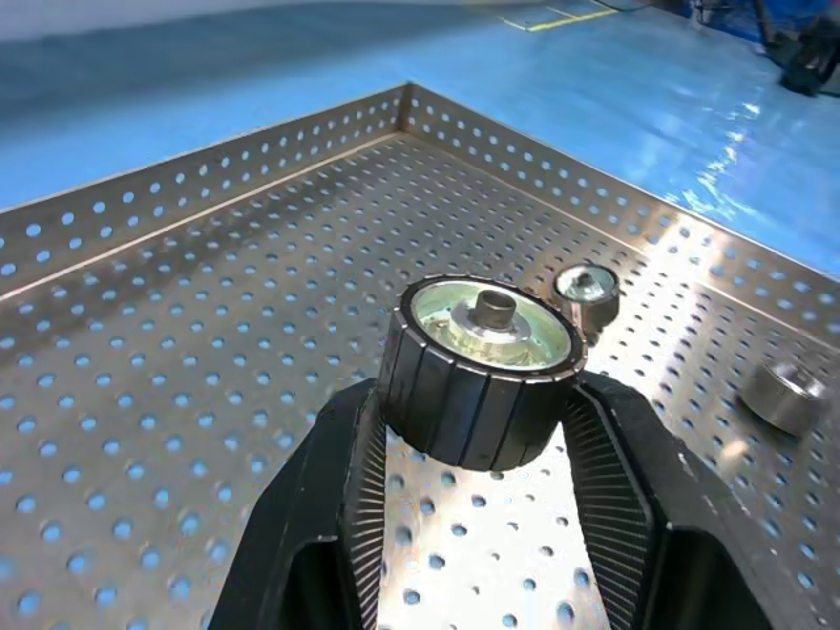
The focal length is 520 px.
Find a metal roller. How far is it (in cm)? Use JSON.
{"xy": [481, 366], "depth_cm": 8.3}
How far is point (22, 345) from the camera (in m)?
0.21
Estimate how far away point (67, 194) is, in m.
0.23
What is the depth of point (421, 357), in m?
0.09
